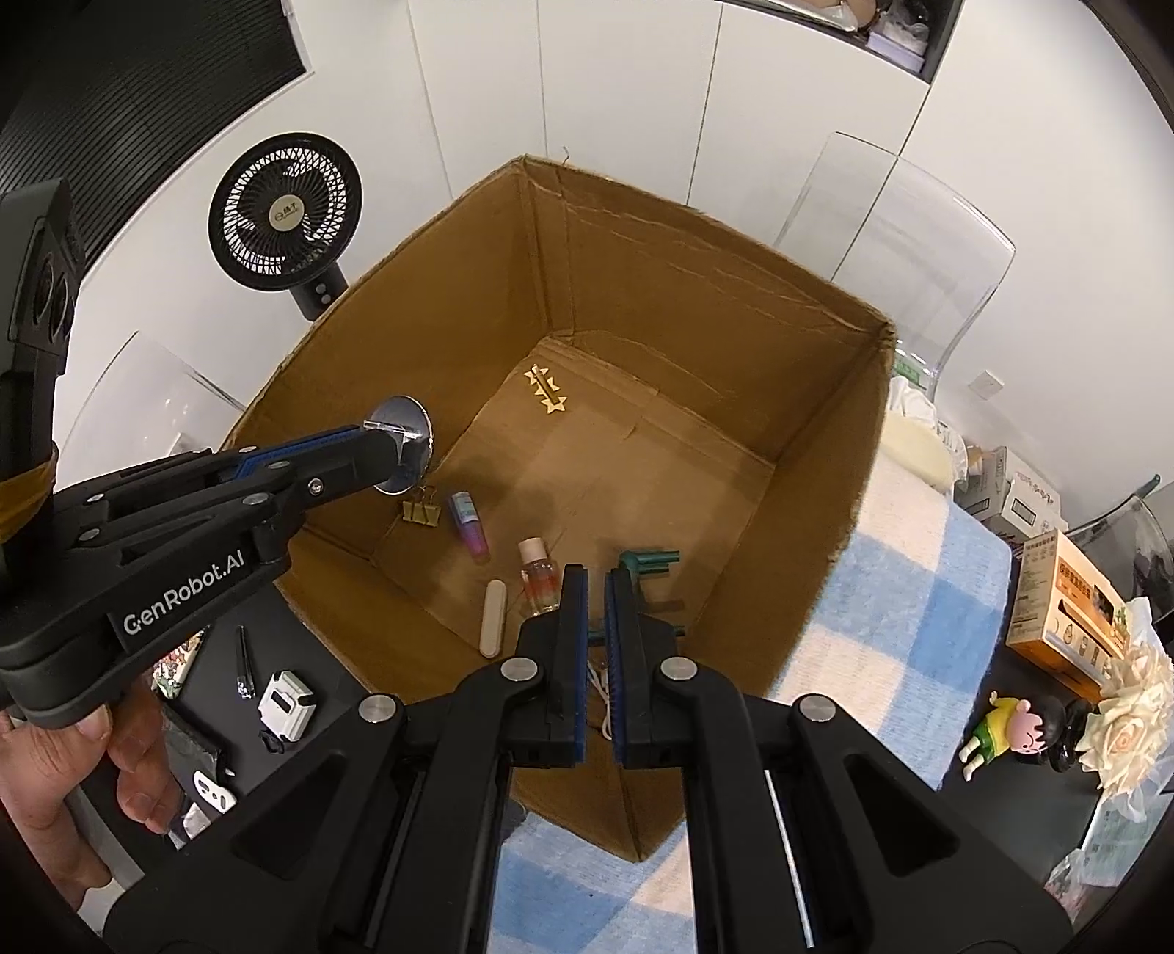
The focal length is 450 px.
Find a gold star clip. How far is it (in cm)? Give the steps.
Pixel: (547, 390)
Edge pixels: (531, 366), (561, 412)
Size in the image = √((561 - 531)² + (412 - 366)²) = 55 px
Real size ≈ 5.4 cm
Distance from the camera = focal length · real size / size in the image = 450 · 5.4 / 55 = 44.2 cm
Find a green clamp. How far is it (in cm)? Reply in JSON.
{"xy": [646, 562], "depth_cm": 30.1}
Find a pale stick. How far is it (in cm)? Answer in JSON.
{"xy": [494, 617], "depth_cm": 33.8}
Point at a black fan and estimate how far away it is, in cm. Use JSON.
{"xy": [285, 213], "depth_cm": 43.2}
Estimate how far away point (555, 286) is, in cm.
38.2
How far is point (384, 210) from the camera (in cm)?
118.4
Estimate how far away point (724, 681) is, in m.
0.075
